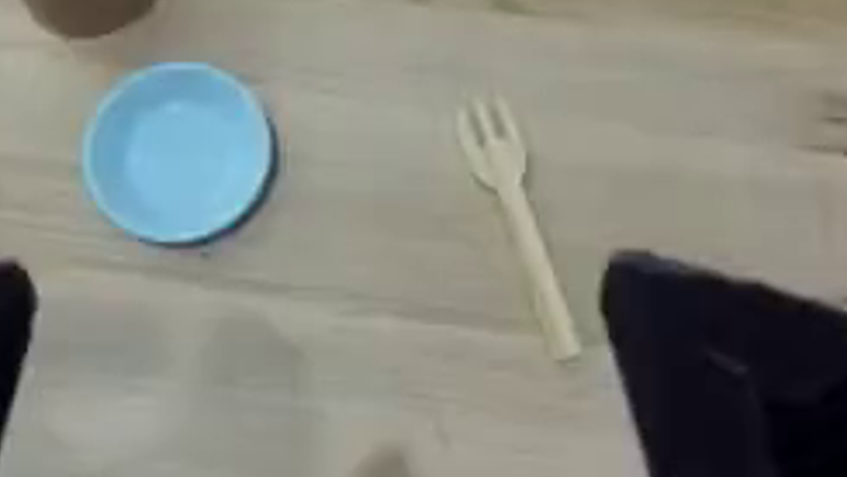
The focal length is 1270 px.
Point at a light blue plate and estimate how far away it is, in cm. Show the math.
Pixel: (178, 139)
Opposite edges: (84, 153), (274, 153)
Apparent size = 274 - 84 = 190 px
Physical size ~ 8.0 cm
Distance from the camera = focal length * physical size / apparent size = 1270 * 8.0 / 190 = 53.5 cm
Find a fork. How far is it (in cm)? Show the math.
Pixel: (492, 143)
Opposite edges: (477, 98), (564, 357)
Apparent size = sqrt((564 - 477)**2 + (357 - 98)**2) = 273 px
Physical size ~ 11.3 cm
Distance from the camera = focal length * physical size / apparent size = 1270 * 11.3 / 273 = 52.6 cm
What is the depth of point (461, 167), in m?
0.522
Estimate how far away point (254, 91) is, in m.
0.540
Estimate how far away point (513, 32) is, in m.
0.536
